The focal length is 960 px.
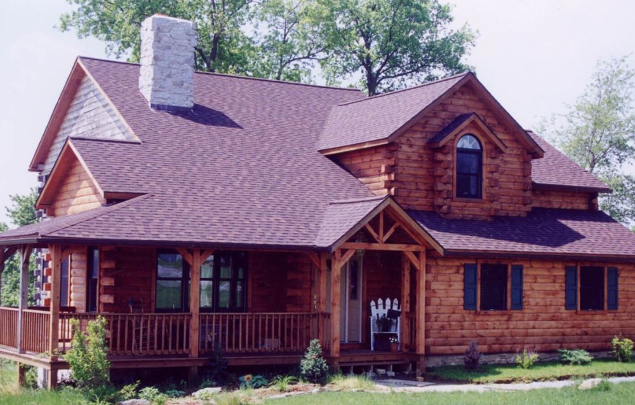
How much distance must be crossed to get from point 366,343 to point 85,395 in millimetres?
7736

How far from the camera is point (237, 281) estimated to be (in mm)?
22748

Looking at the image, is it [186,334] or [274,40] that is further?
[274,40]

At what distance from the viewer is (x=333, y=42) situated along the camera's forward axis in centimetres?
4572

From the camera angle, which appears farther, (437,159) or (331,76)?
(331,76)

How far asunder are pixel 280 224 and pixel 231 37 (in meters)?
23.9

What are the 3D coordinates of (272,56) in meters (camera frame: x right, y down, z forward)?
(-2.17, -6.93, 45.63)

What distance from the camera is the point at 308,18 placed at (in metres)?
45.1

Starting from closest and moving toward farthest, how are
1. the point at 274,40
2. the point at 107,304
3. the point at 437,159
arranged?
the point at 107,304 → the point at 437,159 → the point at 274,40

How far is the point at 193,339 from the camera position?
19935mm

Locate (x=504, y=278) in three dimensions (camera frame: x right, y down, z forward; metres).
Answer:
(4.72, 1.92, 24.16)

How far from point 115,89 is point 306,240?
8346 mm

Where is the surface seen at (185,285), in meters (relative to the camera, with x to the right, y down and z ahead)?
(-3.02, 1.89, 21.92)

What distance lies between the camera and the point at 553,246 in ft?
80.7

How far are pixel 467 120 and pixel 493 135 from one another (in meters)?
0.87

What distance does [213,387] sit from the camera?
19.3 meters

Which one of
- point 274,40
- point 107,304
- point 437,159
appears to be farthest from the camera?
point 274,40

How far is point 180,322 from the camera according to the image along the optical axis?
21341mm

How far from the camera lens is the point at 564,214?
27442 mm

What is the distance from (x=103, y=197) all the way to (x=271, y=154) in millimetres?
5357

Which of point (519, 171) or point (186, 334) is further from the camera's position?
point (519, 171)

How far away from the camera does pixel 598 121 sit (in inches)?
1760

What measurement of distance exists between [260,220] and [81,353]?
203 inches
